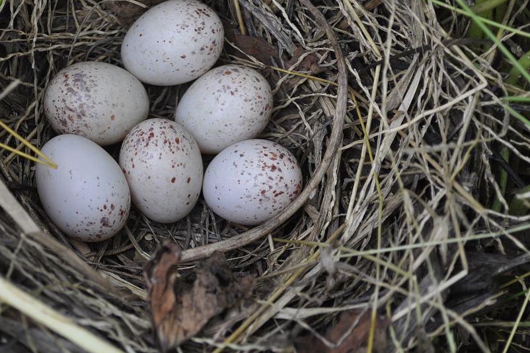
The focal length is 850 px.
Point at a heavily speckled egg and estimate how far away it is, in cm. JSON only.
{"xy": [162, 169], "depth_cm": 14.7}
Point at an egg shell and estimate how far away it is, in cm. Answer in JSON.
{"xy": [82, 188], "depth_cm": 14.1}
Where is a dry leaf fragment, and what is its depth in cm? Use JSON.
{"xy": [189, 293], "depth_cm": 12.1}
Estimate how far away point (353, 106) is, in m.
0.14
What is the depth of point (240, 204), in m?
0.15
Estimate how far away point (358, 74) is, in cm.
14.5
